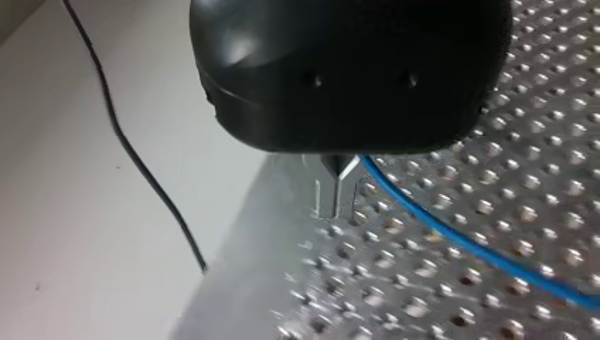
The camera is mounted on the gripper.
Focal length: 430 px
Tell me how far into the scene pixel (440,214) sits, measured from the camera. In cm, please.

Depth: 22.5cm.

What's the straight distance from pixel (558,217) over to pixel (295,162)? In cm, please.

Roughly 14.6cm in a straight line.

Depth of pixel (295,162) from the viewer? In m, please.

Somewhere near 0.270m.

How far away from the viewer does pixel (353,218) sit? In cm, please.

About 23.5cm from the camera.

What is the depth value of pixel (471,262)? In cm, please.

Approximately 20.6cm.

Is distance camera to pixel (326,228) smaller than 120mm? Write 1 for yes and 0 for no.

0

